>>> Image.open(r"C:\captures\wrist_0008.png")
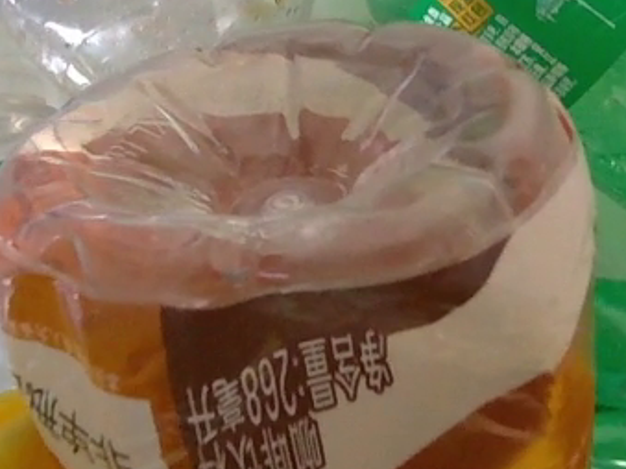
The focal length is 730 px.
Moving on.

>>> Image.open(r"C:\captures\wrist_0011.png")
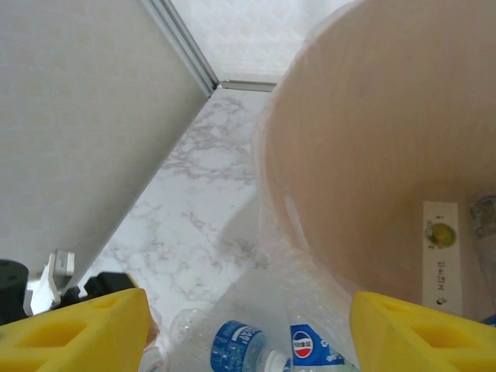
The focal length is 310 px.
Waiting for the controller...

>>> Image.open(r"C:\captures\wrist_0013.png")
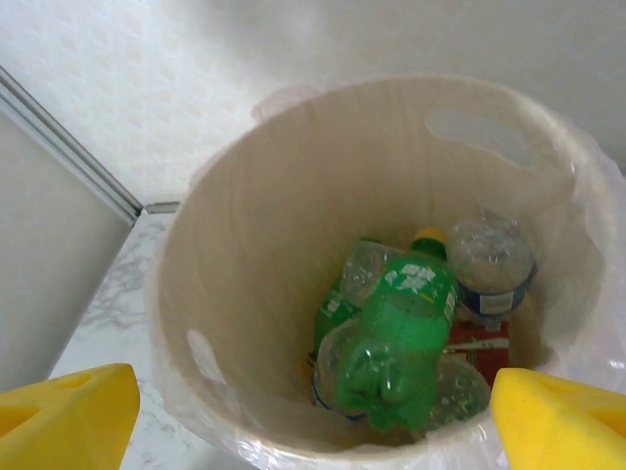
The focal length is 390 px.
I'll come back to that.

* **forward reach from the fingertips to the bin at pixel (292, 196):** 268 mm
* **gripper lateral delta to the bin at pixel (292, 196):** left: 22 mm
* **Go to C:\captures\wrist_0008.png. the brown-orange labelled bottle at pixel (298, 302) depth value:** 59 mm
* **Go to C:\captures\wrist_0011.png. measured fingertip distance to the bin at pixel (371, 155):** 253 mm
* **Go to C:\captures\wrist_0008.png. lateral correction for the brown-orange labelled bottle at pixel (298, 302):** left: 6 mm
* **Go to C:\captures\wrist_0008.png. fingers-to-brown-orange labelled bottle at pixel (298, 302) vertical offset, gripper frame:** up: 35 mm
